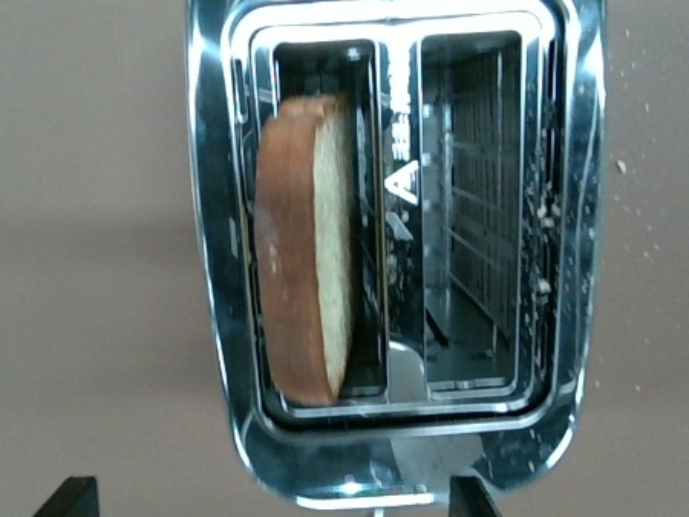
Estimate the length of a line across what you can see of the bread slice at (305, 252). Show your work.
True size ≈ 10.4 cm
Opposite edges: (302, 99), (309, 404)
Apparent size = √((309 − 302)² + (404 − 99)²) = 305 px
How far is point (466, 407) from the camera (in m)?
0.240
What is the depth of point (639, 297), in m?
0.421
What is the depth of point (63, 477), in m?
0.451
